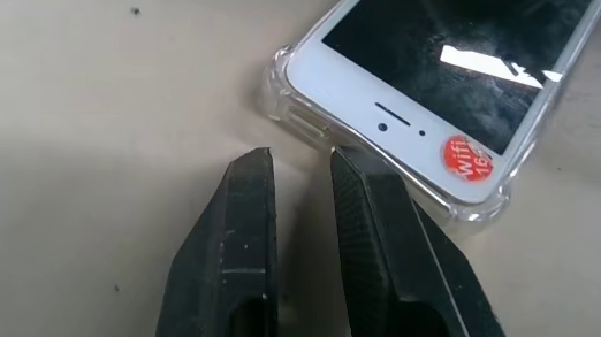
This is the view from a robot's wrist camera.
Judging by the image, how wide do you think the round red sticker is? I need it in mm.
11 mm
